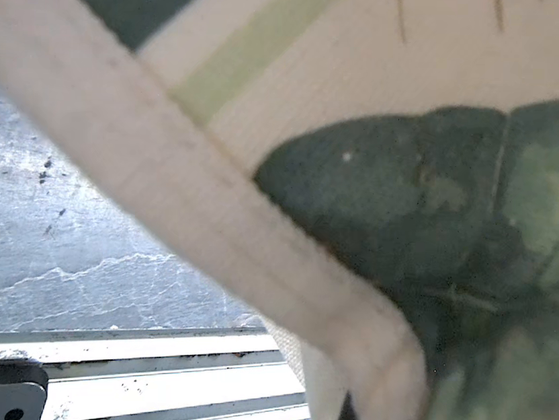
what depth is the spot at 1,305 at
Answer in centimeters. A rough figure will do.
22cm

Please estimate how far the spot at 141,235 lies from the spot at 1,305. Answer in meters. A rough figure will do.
0.05m

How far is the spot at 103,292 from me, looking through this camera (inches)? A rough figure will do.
9in

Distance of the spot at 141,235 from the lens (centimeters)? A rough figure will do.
23cm

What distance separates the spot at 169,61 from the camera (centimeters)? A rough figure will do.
6cm

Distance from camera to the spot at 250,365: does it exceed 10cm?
Yes

